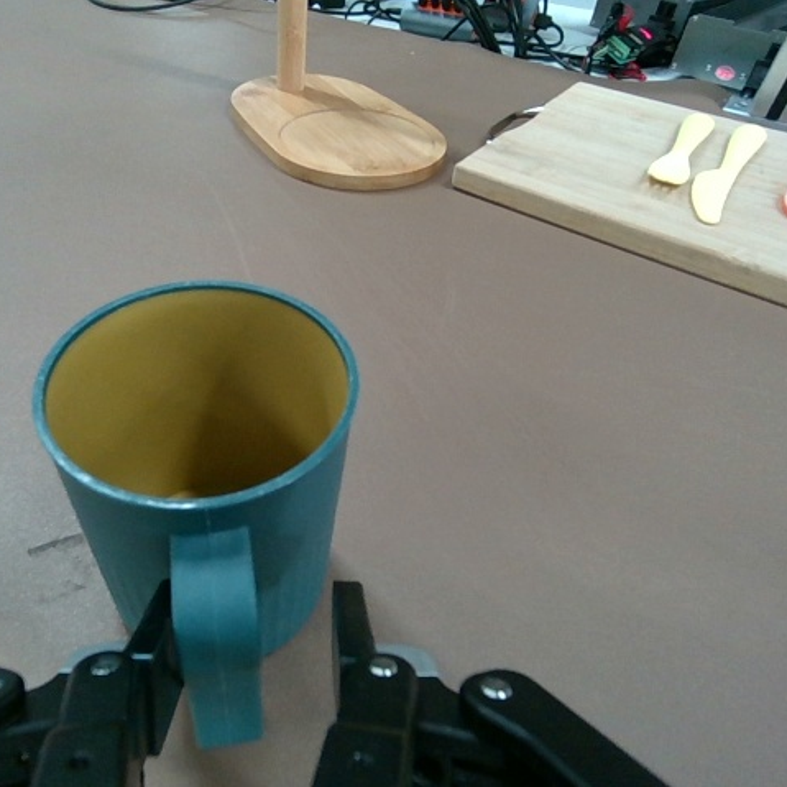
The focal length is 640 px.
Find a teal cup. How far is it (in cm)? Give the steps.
Location: (197, 401)
Opposite edges: (149, 289), (300, 627)
Apparent span = √((300 - 149)² + (627 - 289)²) = 370 px
Actual span ≈ 11.5 cm
Depth = focal length × actual span / apparent span = 640 × 11.5 / 370 = 19.9 cm
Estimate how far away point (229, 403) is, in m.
0.217
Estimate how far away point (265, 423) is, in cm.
21.8
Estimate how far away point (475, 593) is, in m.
0.228
